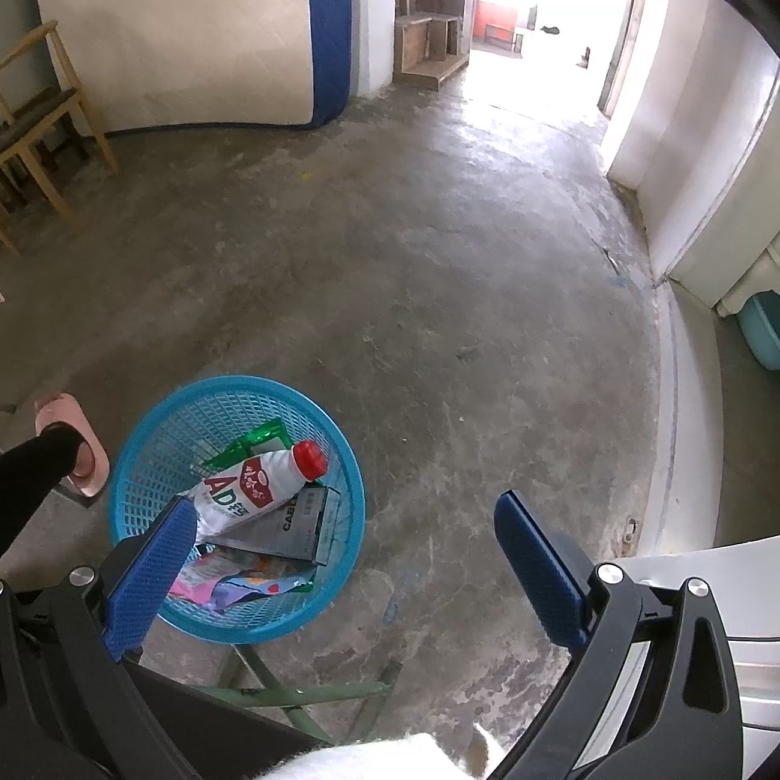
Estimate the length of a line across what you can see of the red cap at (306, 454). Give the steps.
Real size ~ 3.8 cm
Endpoints: (299, 442), (320, 476)
Size in pixels = sqrt((320 - 299)**2 + (476 - 442)**2) = 40 px
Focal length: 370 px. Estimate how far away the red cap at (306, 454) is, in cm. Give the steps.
Distance from the camera = focal length * real size / size in pixels = 370 * 3.8 / 40 = 35.1 cm
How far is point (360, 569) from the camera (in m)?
0.464
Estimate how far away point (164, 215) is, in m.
0.794
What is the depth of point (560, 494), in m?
0.480
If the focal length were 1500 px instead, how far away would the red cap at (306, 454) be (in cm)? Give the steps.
Distance from the camera = focal length * real size / size in pixels = 1500 * 3.8 / 40 = 142.5 cm
